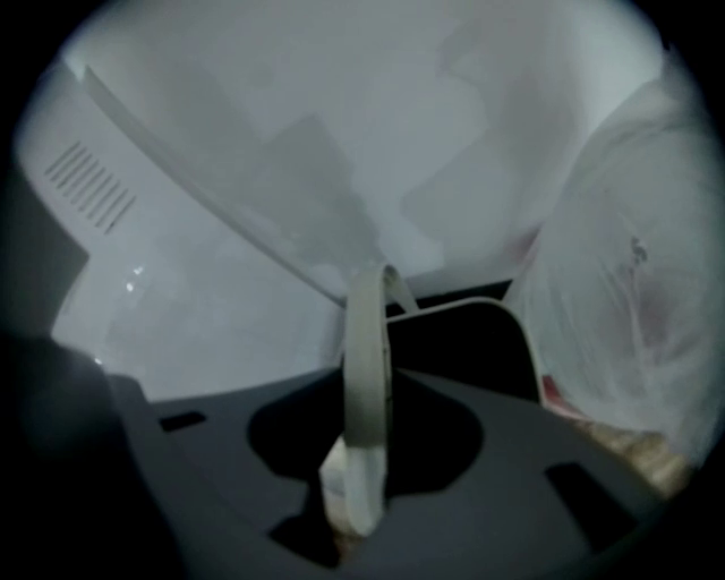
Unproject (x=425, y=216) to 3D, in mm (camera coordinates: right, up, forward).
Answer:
(69, 81, 185)

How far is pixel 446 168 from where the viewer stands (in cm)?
13.2

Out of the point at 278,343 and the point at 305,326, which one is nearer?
the point at 278,343

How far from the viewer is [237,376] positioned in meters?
0.16

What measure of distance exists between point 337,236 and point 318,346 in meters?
0.19

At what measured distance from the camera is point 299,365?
247mm

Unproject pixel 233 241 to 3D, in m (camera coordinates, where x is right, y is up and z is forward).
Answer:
(-0.165, 0.056, 0.178)

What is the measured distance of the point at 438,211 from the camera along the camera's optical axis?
17.6 cm

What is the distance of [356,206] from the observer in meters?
0.18

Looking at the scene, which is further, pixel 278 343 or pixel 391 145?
pixel 278 343

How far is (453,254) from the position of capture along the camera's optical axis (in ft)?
0.77

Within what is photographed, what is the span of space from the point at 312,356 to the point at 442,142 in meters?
0.33

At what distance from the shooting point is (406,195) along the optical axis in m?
0.16

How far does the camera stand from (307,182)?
0.505ft

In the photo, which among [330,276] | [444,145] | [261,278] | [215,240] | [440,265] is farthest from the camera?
[330,276]

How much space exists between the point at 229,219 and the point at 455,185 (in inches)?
10.52

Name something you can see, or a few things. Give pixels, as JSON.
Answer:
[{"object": "bottle", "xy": [634, 305]}, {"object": "thin pale handle", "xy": [365, 330]}]
